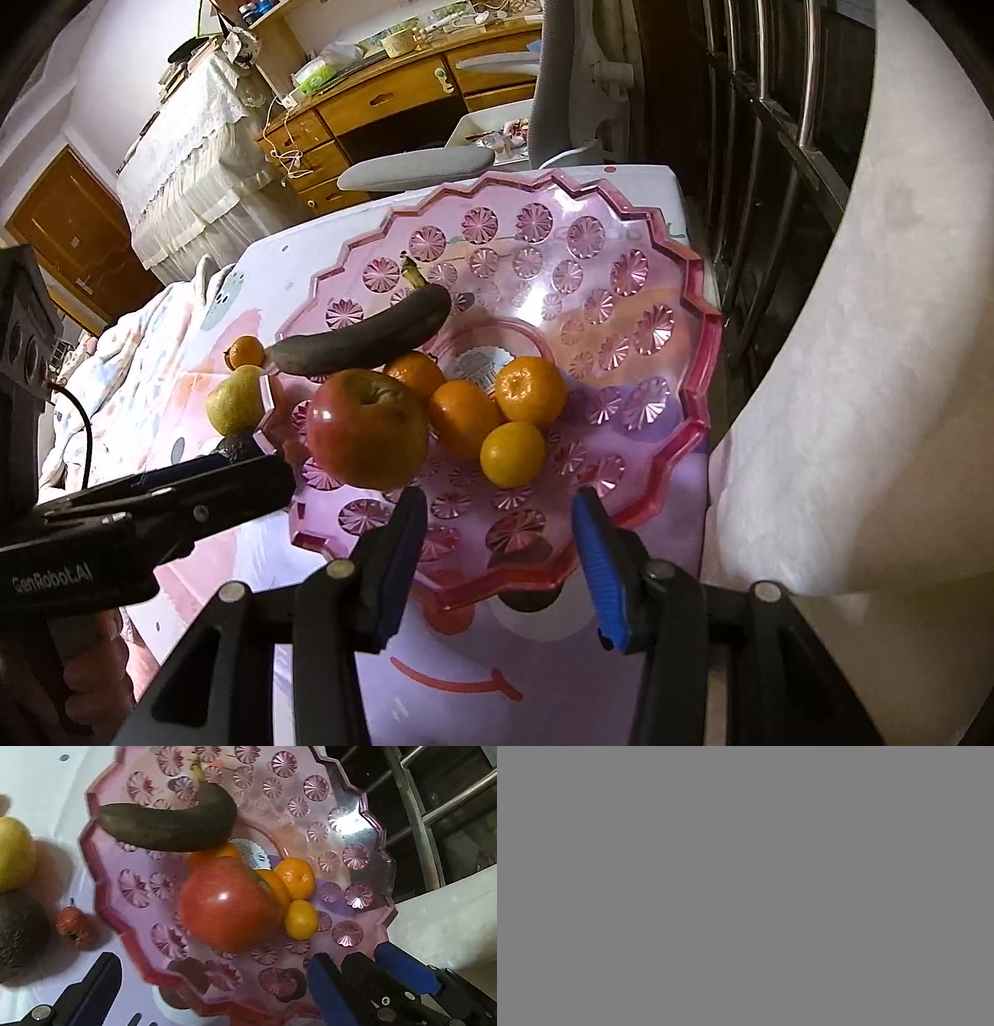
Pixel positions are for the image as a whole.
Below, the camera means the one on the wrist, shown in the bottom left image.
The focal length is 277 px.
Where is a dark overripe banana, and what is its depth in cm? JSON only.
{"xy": [168, 825], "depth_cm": 16.4}
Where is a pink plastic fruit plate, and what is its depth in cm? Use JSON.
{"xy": [357, 831], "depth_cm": 25.9}
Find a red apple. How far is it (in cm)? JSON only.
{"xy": [228, 907], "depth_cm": 15.7}
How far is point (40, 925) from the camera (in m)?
0.163
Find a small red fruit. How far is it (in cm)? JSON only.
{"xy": [74, 927], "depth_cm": 17.9}
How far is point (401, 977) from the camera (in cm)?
15.7
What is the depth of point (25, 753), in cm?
23.4
